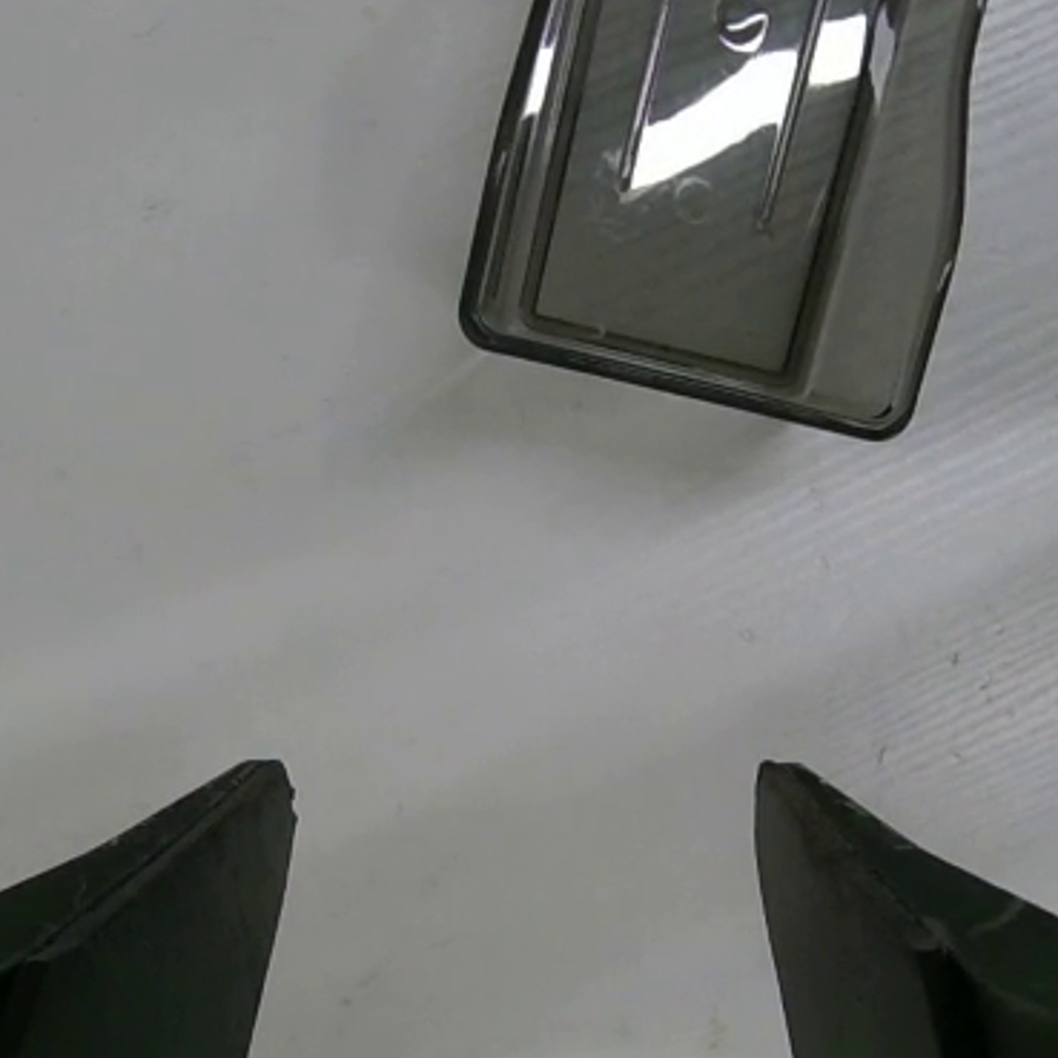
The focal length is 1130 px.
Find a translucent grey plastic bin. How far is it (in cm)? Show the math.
Location: (738, 176)
Edge pixels: (505, 105), (961, 207)
Size in the image = sqrt((961 - 505)^2 + (207 - 105)^2) = 467 px
True size ≈ 10.2 cm
Depth = focal length * true size / size in the image = 1130 * 10.2 / 467 = 24.7 cm
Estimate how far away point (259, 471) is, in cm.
25.6
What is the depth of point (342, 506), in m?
0.258
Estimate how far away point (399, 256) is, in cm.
24.6
